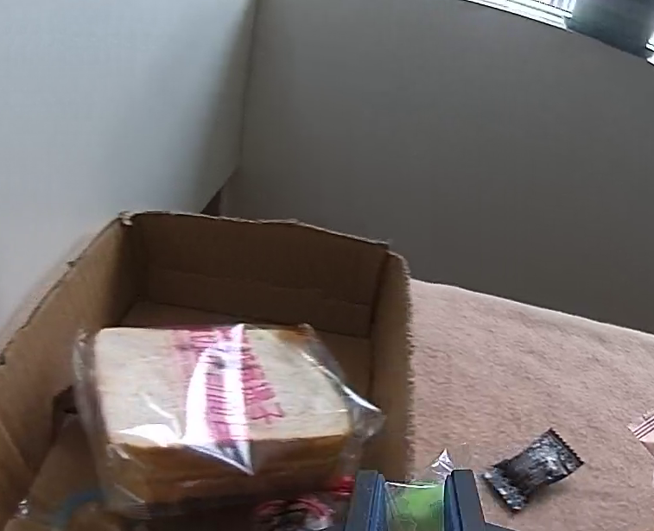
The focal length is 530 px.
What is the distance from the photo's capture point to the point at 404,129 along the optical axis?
73.9 cm

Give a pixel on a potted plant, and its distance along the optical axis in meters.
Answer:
(624, 0), 0.585 meters

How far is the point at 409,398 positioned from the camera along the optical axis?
19.4 cm

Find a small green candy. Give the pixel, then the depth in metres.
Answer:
[416, 514], 0.107 metres

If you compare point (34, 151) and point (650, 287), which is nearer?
point (34, 151)

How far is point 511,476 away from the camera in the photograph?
235mm

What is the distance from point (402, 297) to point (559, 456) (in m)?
0.118

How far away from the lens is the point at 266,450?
0.589 feet

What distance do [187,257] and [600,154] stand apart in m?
0.639

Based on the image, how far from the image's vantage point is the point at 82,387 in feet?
0.656

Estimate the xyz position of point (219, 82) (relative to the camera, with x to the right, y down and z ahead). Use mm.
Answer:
(-139, -229, 630)

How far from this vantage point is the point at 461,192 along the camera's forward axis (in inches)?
30.36

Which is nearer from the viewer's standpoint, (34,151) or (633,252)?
(34,151)

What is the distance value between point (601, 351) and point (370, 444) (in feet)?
0.709

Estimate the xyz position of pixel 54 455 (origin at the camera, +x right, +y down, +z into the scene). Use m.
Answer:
(-0.133, 0.083, 0.219)

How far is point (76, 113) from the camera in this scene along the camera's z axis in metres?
0.347

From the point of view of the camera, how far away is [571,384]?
30.4cm

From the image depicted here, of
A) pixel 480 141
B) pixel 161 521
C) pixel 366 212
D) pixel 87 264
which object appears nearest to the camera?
pixel 161 521

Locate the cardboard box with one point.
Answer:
[395, 328]

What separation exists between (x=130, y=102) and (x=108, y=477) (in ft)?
1.181
